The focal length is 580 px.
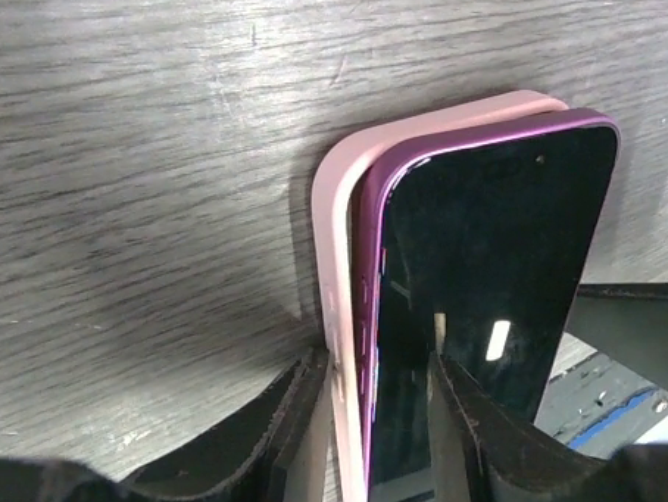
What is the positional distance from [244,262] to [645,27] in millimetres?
136

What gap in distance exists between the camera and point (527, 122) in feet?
0.420

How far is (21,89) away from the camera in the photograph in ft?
0.301

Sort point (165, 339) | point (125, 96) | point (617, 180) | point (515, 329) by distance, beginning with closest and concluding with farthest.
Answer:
point (125, 96)
point (165, 339)
point (515, 329)
point (617, 180)

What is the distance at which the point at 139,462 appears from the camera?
0.134 m

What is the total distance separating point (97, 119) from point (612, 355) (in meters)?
0.178

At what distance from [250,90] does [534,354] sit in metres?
0.117

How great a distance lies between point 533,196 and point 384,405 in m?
0.065

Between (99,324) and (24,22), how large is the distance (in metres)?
0.053

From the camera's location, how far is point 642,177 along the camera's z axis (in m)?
0.202

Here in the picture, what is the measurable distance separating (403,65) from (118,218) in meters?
0.066

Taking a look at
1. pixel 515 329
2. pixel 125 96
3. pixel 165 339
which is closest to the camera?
pixel 125 96

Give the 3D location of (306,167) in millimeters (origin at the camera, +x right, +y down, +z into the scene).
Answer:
(-5, -18, 124)

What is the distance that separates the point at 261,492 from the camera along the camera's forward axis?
0.067 m

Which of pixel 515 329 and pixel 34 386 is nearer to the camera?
pixel 34 386

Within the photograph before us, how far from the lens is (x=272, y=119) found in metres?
0.116

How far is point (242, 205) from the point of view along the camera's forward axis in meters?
0.120

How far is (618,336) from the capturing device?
189 mm

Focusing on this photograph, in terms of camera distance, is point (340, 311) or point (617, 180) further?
point (617, 180)

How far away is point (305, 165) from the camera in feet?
0.407

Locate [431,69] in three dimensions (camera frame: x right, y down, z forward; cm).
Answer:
(2.2, -4.0, 13.1)

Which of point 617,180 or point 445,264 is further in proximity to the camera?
point 617,180

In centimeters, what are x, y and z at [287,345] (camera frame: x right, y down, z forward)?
(-1.1, 2.3, 14.4)
